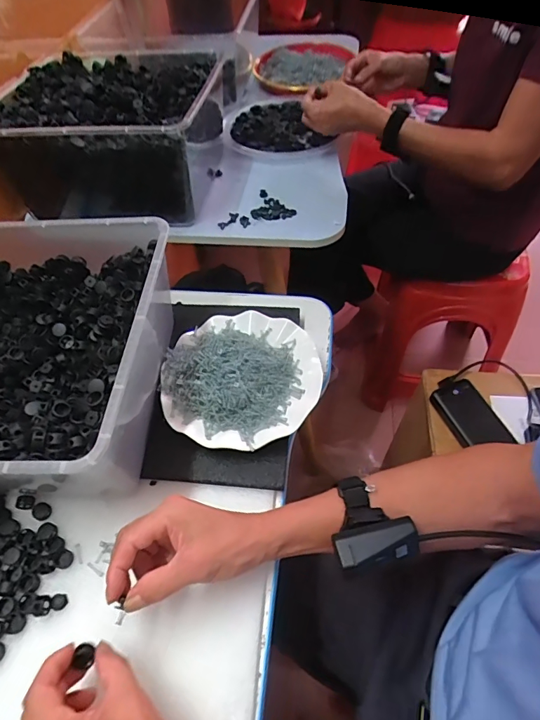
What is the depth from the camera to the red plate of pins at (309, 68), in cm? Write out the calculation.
Edge pixels: (252, 68), (344, 68)
Actual size parallel to the image plane ≈ 20.0 cm
Size in pixels = 344 - 252 = 92 px
Focal length ≈ 430 px
Depth = focal length · actual size / size in pixels = 430 · 20.0 / 92 = 93.5 cm
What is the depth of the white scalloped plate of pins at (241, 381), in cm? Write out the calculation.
Edge pixels: (160, 379), (323, 379)
Actual size parallel to the image plane ≈ 19.4 cm
Size in pixels = 323 - 160 = 163 px
Depth = focal length · actual size / size in pixels = 430 · 19.4 / 163 = 51.2 cm
